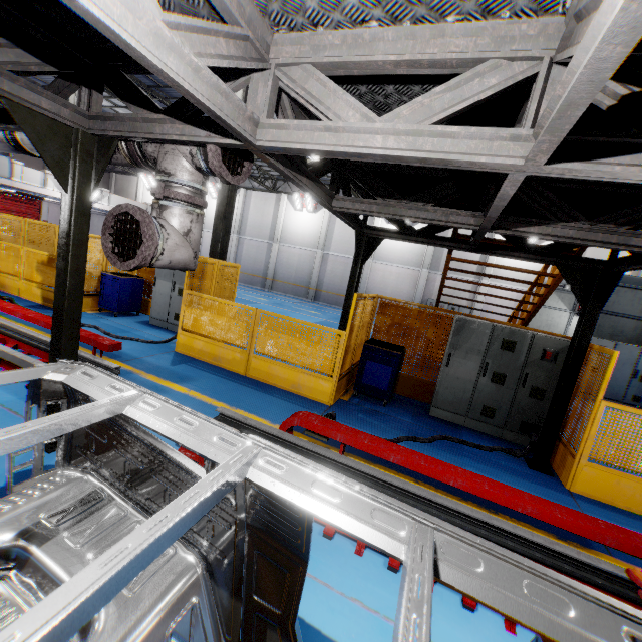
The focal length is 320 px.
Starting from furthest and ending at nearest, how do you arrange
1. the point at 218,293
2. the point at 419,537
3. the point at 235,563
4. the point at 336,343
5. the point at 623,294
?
the point at 623,294, the point at 218,293, the point at 336,343, the point at 235,563, the point at 419,537

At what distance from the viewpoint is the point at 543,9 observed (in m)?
1.80

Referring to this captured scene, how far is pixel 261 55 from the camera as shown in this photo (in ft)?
7.86

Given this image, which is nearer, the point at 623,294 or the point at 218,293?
the point at 218,293

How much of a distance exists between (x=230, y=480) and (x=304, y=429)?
433 centimetres

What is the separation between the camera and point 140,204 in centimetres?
2791

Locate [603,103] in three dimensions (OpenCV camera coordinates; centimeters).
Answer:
(164, -126, 186)

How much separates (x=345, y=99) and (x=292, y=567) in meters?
2.84

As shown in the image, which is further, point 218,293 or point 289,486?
point 218,293

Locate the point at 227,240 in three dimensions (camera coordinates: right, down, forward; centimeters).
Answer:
(-310, -267, 1060)

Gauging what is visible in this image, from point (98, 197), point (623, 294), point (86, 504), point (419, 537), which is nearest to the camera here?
point (419, 537)

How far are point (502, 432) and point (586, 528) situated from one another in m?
3.40

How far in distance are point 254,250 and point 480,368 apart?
23874mm

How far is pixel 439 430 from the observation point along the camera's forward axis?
6.20 meters

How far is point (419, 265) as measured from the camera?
22.8m

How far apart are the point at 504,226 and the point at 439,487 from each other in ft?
11.4

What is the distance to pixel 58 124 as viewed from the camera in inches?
119

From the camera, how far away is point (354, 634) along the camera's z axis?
235 centimetres

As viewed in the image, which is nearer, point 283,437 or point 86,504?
point 86,504

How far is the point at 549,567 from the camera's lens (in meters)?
3.07

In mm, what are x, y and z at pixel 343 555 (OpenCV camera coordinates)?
(211, 2189, 3000)

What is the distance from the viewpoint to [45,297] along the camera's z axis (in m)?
9.19

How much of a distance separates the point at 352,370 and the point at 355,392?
1.86ft
